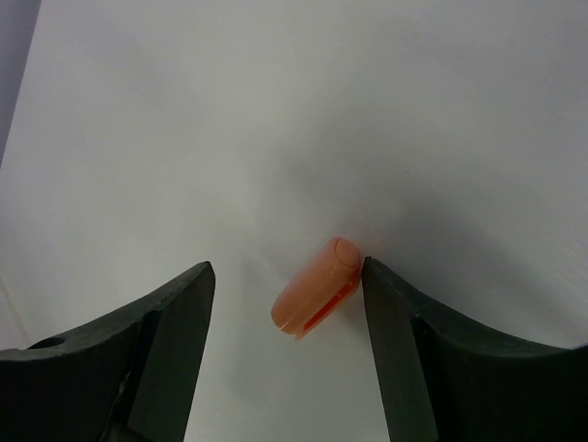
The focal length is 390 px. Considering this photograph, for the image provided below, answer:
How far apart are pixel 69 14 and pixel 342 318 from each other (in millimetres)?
289

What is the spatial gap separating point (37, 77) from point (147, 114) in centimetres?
15.5

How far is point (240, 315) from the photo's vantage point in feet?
0.62

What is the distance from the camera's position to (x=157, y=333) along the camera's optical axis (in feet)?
0.30

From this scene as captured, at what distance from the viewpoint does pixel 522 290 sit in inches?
4.70

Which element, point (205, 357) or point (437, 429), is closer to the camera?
point (437, 429)

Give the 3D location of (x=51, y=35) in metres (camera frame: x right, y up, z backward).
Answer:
(-0.185, 0.142, -0.293)

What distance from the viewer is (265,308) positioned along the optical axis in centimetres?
18.0

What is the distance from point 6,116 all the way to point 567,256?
45.2 cm

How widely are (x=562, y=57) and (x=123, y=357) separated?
0.462 ft

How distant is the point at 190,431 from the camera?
0.21 m

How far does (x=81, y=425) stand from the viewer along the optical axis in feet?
0.21

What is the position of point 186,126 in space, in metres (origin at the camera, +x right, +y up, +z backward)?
(-0.058, 0.051, -0.208)

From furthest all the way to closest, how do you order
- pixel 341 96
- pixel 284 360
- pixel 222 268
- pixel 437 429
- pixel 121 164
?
pixel 121 164 > pixel 222 268 > pixel 284 360 > pixel 341 96 > pixel 437 429

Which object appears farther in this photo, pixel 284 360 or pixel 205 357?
pixel 205 357

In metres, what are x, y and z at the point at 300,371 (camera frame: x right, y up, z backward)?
(0.003, -0.067, -0.170)

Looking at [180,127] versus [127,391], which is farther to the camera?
[180,127]

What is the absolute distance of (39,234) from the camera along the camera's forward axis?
31.6cm

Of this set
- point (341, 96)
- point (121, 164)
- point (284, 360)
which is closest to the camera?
point (341, 96)

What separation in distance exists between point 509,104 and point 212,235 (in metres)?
0.14

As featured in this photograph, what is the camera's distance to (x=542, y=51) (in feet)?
0.38

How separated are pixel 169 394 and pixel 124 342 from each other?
0.03m

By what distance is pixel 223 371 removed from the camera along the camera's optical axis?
19.7cm
